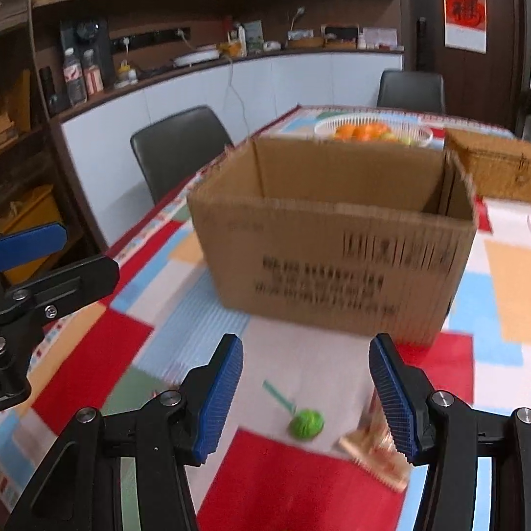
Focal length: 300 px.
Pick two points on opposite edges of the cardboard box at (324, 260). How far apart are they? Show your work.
Actual size ≈ 19.9 cm
Opposite edges: (314, 325), (343, 142)
Size in pixels = √((343 - 314)² + (325 - 142)²) = 185 px
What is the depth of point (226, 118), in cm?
148.5
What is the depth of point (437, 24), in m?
1.59
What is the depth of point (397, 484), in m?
0.18
